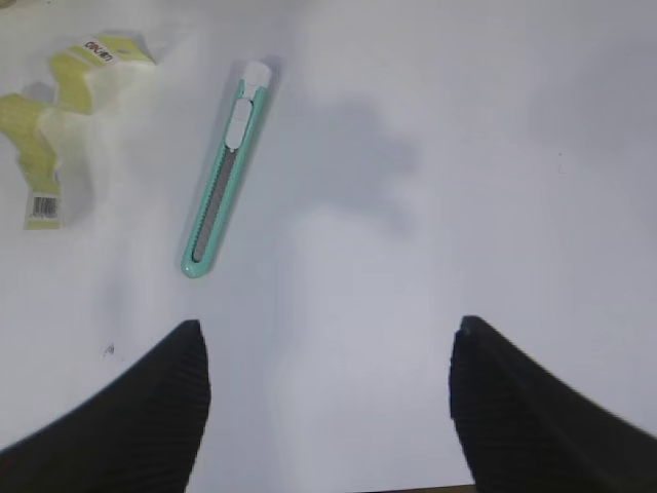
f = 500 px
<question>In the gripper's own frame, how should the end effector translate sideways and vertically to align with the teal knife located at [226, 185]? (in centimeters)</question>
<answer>5.3 to the left, 2.3 down</answer>
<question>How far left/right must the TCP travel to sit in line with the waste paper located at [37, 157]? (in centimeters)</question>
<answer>15.4 to the left</answer>
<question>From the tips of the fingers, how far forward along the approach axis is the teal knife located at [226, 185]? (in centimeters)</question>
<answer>17.0</answer>
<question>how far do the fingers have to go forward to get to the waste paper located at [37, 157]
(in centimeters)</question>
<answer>17.2</answer>
